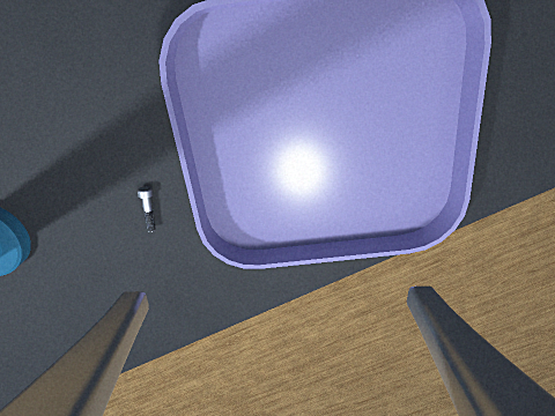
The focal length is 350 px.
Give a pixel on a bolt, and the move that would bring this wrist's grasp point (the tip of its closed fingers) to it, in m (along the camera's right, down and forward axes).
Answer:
[147,207], offset (-0.142, -0.026, 0.285)

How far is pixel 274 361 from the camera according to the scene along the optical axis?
1.727 metres

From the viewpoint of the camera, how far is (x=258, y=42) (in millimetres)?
322

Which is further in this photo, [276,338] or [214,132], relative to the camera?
[276,338]

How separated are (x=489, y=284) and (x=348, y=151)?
1.508 m

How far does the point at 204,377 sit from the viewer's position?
1770mm

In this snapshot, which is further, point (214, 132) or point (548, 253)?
point (548, 253)

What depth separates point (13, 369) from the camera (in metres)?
0.505

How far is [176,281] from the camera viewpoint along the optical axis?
1.449ft

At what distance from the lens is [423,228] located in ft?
1.334

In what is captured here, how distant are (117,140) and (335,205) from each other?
0.799 ft

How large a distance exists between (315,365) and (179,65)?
1713 mm

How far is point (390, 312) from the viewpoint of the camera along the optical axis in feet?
5.256

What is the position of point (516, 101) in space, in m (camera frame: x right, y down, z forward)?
(0.240, -0.108, 0.351)

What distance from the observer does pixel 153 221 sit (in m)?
0.393

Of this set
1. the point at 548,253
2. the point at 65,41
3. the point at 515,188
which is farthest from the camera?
the point at 548,253

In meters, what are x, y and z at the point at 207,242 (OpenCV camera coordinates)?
(-0.075, 0.037, 0.377)

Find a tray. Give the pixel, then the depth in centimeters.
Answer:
(326,124), 35.5 centimeters

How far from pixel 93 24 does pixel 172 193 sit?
0.570ft
